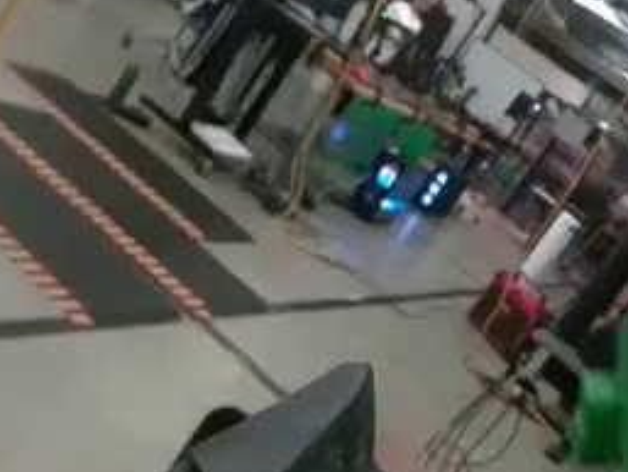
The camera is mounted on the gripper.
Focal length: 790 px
Find the depth of the surface at (343, 299). [centimeters] 393
The surface at (35, 316) or the surface at (357, 42): which one is farther away from the camera? surface at (357, 42)
What's the camera depth reading for the surface at (570, 179) (centimeters)? 513
Tell me: the surface at (482, 270) or the surface at (79, 245), which is nearer the camera? surface at (79, 245)
